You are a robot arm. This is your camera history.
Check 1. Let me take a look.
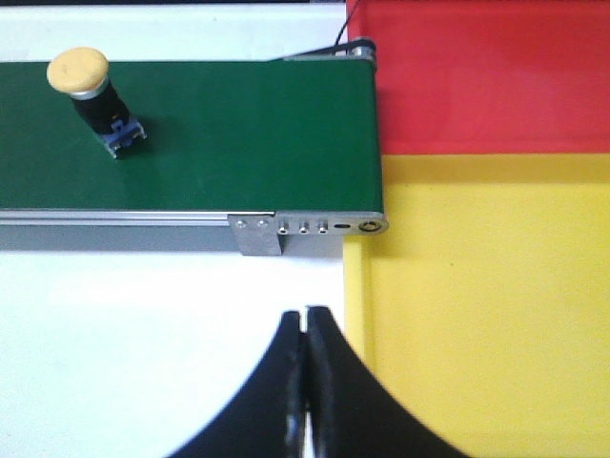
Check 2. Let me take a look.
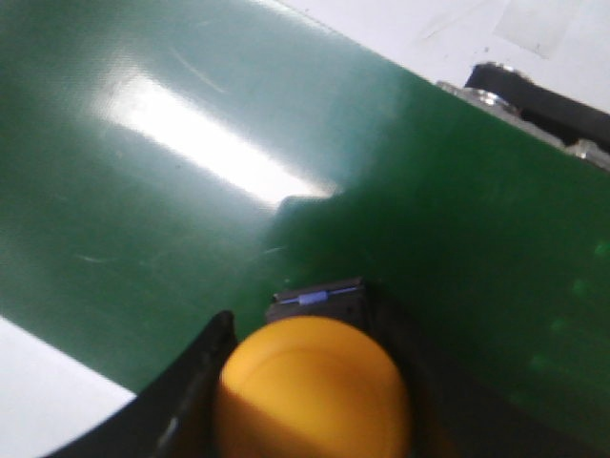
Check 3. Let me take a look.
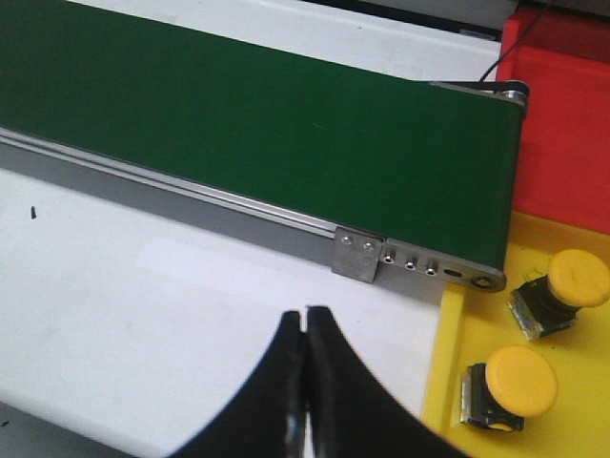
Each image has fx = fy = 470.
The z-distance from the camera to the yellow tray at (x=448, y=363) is 30.8 cm.
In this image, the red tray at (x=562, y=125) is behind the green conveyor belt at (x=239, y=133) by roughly 9.0 cm.
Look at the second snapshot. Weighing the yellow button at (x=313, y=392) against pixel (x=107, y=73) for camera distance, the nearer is the yellow button at (x=313, y=392).
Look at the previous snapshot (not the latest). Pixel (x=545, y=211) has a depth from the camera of 16.0 cm.
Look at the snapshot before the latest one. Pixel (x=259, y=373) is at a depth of 8.3 cm.
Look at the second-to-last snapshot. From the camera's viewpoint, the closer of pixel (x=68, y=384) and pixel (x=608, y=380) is pixel (x=608, y=380).
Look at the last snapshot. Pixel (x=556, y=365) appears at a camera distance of 33.5 cm.
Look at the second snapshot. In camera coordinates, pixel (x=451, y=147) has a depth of 16.2 cm.
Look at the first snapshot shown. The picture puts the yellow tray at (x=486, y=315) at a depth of 35.8 cm.
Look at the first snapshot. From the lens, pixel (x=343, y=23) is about 51.8 cm away.
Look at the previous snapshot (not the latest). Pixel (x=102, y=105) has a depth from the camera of 17.0 cm.
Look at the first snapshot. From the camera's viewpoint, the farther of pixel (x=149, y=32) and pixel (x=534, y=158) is pixel (x=149, y=32).
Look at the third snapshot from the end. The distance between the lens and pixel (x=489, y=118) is 44.5 cm.
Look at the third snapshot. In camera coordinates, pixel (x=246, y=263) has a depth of 37.9 cm.
